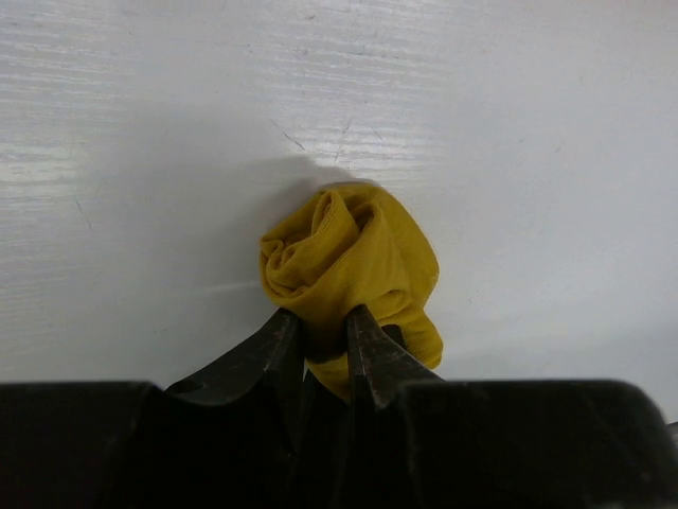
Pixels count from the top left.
Operator: Could you estimate how far the point at (x=318, y=55) is from the camera (centimeters)?
Robot: 12.0 centimeters.
Operator: From the camera, how far is the yellow sock at (x=350, y=255) (centimeters)?
Robot: 13.3 centimeters.
Operator: Straight-line distance, the point at (x=32, y=138) to the yellow sock at (x=350, y=255) (centimeters)?
Robot: 9.3 centimeters.
Operator: Is the point at (x=604, y=116) nearer the camera than the point at (x=622, y=185) is? True or false?
Robot: True.
